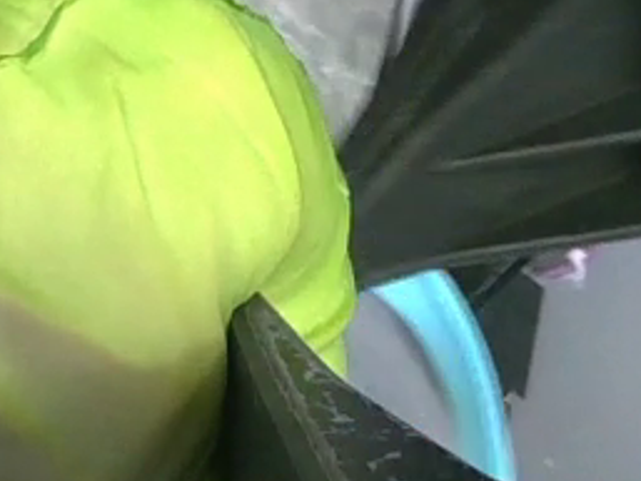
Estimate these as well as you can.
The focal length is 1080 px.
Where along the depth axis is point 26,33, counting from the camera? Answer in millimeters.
It's about 122 millimetres away.
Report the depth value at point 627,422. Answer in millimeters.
604 millimetres, roughly.
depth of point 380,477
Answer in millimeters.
Depth: 86 millimetres.
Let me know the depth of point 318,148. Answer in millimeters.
It's about 147 millimetres away.
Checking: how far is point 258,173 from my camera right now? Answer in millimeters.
Around 131 millimetres.
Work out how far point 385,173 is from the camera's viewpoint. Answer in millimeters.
204 millimetres from the camera.
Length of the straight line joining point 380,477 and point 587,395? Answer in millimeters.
approx 521 millimetres
